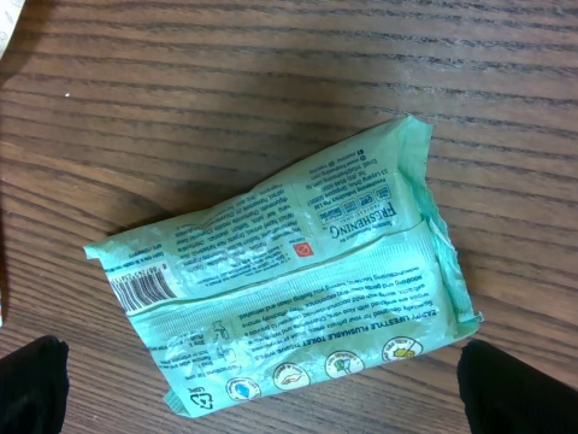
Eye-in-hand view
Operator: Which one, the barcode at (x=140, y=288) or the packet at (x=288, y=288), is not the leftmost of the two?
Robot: The packet
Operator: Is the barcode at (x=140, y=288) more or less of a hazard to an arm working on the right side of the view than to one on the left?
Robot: Less
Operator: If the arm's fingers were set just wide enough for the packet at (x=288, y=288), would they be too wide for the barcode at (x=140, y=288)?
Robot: Yes
